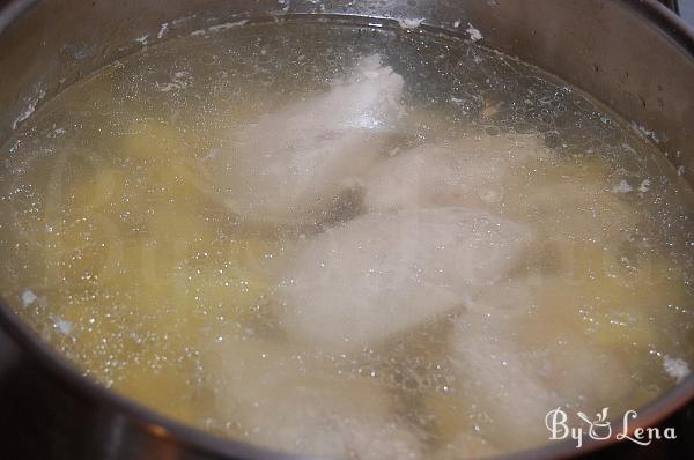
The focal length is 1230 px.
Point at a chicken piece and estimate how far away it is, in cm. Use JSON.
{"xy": [393, 272], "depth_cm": 46.4}
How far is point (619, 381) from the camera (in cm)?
43.5
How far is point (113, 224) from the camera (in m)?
0.473
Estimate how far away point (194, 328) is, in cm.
43.7
